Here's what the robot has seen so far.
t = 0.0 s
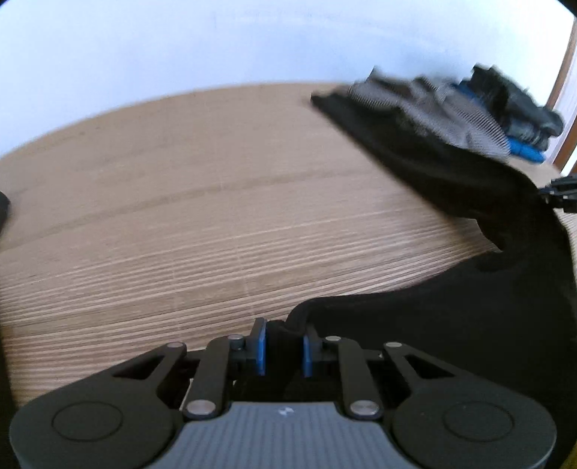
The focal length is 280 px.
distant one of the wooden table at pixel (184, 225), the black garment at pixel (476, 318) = The wooden table.
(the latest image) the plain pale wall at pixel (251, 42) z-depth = 42.5 centimetres.
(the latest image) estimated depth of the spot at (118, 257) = 24.0 centimetres.
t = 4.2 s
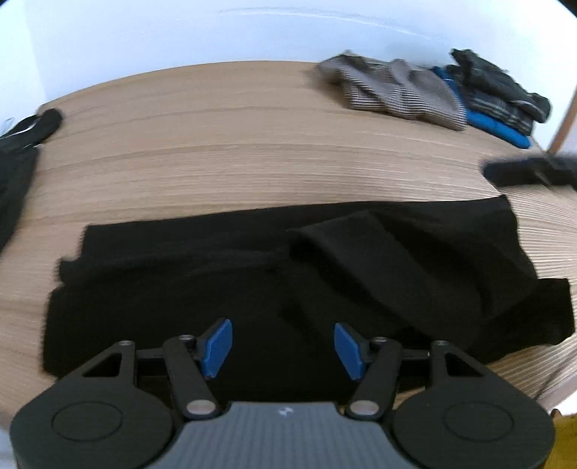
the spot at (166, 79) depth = 57.4 centimetres.
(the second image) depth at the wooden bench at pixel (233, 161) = 38.2 centimetres.
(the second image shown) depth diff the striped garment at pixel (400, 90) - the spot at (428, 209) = 16.1 centimetres.
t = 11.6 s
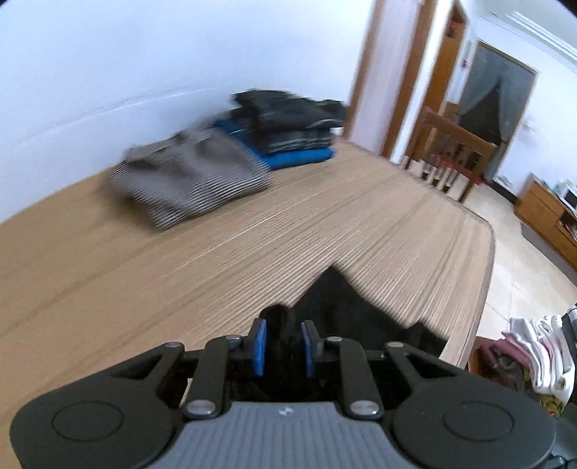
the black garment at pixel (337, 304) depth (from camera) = 37.5 centimetres.
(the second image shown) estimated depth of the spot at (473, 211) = 33.1 centimetres.
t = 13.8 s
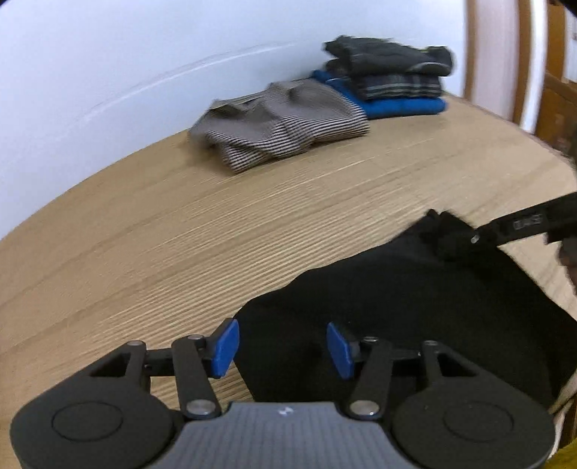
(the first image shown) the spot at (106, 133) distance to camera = 39.1 centimetres.
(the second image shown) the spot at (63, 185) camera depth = 35.0 centimetres.
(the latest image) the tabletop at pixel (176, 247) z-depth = 33.2 centimetres.
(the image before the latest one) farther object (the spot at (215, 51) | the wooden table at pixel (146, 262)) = The spot at (215, 51).
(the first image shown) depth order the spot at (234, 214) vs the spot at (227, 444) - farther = The spot at (234, 214).
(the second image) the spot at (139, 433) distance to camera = 4.1 centimetres.
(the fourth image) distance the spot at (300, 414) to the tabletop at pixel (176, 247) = 31.4 centimetres.
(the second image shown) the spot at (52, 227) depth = 29.6 centimetres.
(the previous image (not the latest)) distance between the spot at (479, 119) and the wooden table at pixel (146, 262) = 348.1 centimetres.
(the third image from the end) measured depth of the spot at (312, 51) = 61.9 centimetres.
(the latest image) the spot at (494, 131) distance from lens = 46.7 centimetres.
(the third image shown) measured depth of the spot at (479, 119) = 244.7 centimetres.
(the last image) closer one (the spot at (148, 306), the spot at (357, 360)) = The spot at (357, 360).
